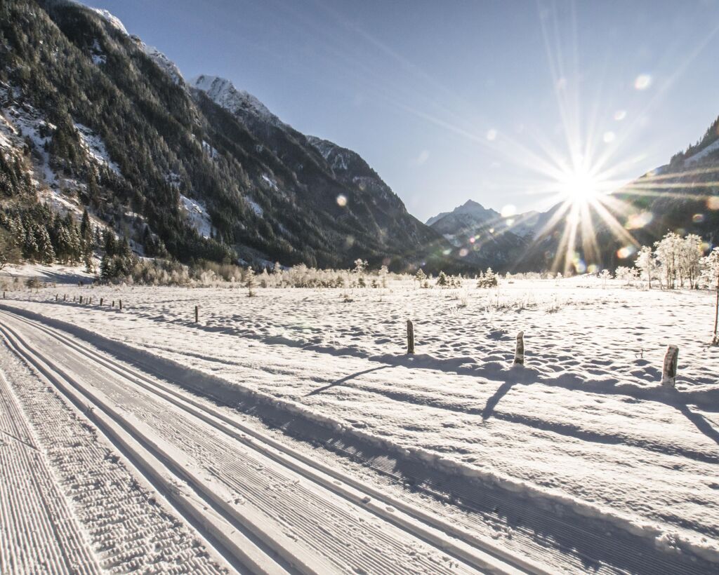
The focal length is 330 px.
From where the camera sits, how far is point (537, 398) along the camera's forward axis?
4.97m

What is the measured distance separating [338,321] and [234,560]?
1019cm

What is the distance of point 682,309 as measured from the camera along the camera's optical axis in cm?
1292

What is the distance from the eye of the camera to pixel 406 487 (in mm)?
3031

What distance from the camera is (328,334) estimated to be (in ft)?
32.9

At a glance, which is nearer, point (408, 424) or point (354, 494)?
point (354, 494)

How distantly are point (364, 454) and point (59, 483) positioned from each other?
2.81m

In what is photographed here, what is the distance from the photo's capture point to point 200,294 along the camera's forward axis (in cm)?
2683

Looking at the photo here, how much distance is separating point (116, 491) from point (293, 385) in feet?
10.2

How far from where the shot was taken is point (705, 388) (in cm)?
498

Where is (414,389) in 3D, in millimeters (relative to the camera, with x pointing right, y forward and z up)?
(918, 5457, -1702)

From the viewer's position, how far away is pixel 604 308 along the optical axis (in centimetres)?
1378

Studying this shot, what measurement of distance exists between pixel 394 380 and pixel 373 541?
143 inches

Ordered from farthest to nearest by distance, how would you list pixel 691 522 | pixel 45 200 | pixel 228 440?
1. pixel 45 200
2. pixel 228 440
3. pixel 691 522

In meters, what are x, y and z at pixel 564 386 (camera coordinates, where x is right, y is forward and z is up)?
(3.46, 5.52, -1.66)

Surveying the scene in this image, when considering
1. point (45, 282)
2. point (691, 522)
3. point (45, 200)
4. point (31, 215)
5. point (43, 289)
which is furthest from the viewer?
point (45, 200)

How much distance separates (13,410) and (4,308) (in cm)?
2206

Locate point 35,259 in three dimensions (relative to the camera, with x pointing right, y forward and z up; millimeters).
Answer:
(-57226, 57844, 5022)

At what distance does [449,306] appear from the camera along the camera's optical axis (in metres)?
15.2

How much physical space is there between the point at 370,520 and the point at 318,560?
549mm

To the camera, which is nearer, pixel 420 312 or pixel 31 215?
pixel 420 312

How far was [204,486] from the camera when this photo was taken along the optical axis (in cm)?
289

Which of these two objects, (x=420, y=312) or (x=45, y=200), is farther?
(x=45, y=200)
